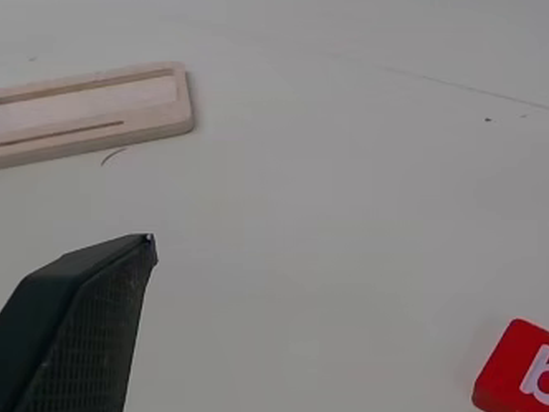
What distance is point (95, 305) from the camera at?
approx. 8.0 centimeters

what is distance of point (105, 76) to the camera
approx. 33.7 centimeters

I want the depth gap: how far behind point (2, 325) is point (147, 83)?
approx. 26.5 centimeters

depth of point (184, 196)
approx. 27.3 centimeters

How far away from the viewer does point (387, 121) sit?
approx. 29.7 centimeters

